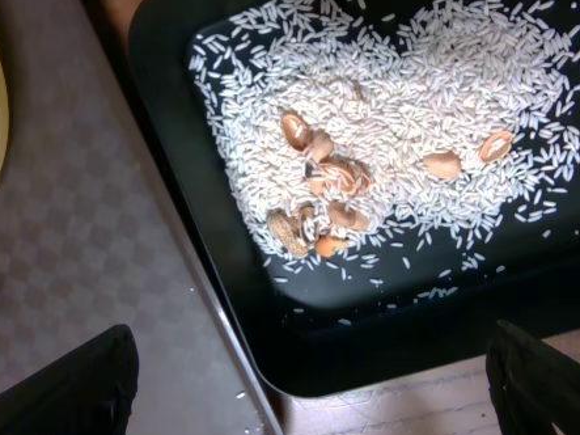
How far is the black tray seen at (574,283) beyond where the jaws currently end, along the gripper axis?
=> Looks like 101 mm.
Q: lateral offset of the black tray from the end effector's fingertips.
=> Best guess: 132 mm right.
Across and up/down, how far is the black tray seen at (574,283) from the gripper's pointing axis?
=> It's 132 mm right and 50 mm down in the gripper's frame.
